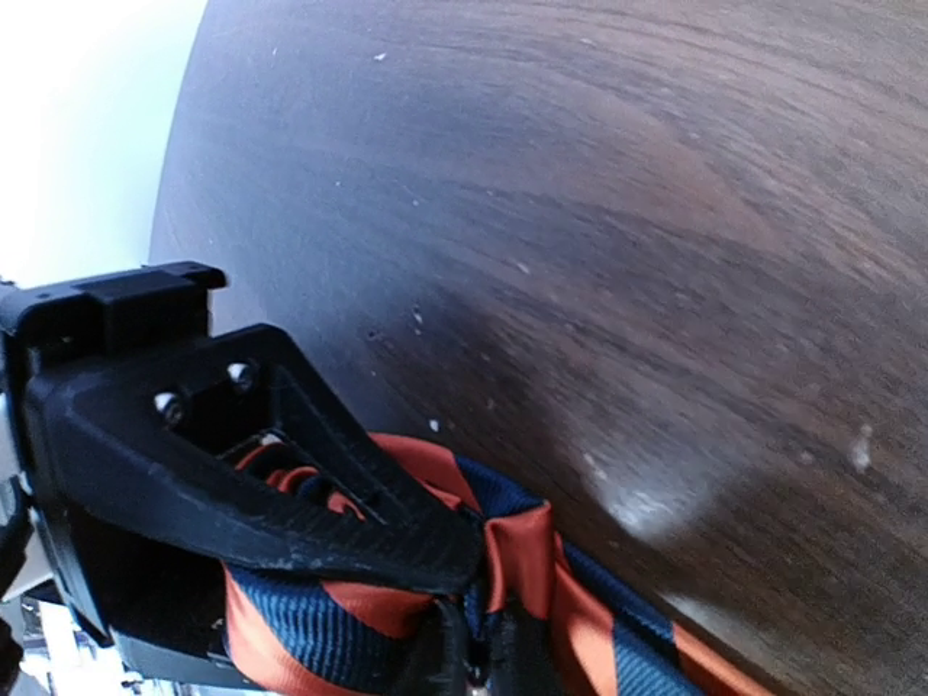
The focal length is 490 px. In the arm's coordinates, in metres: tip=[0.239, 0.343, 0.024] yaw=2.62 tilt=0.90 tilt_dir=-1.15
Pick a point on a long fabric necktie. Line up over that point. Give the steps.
Long fabric necktie: at (305, 637)
Where the gripper would land: (519, 590)
Error right in the image ≈ -0.004 m
Error up in the image ≈ 0.003 m
Image right, in the arm's axes = (cos(yaw), sin(yaw)) = (cos(2.62), sin(2.62)) = (-0.867, 0.498)
Image up, in the arm's axes = (-sin(yaw), cos(yaw)) = (-0.498, -0.867)
Move = error right × image right + error up × image up = -0.004 × (-0.867, 0.498) + 0.003 × (-0.498, -0.867) = (0.002, -0.005) m
Target = tip + move = (0.239, 0.343) + (0.002, -0.005) = (0.241, 0.338) m
Distance to move = √(0.002² + (-0.005)²) = 0.005 m
Lined up already (within 0.02 m)? 0.005 < 0.02, so yes
